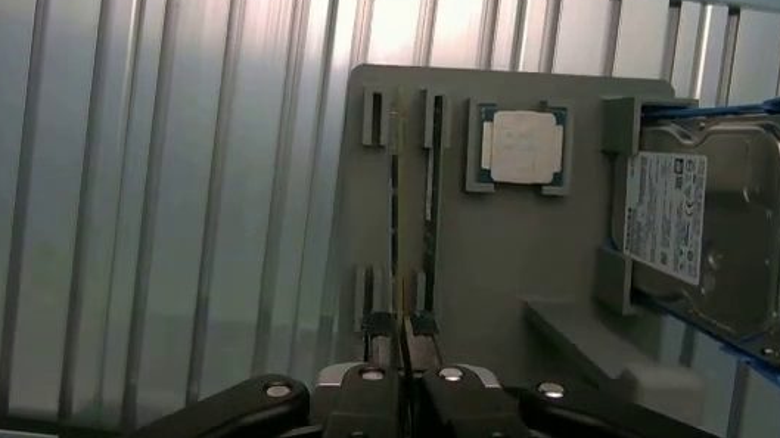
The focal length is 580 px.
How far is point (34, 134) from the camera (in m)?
0.359
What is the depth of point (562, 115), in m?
0.354
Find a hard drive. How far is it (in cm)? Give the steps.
Pixel: (721, 227)
Opposite edges: (722, 114), (722, 341)
Span in the image = 341 - 114 = 227 px
Actual span ≈ 10.2 cm
Depth = focal length × actual span / span in the image = 580 × 10.2 / 227 = 26.1 cm
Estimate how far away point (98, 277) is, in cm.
36.2
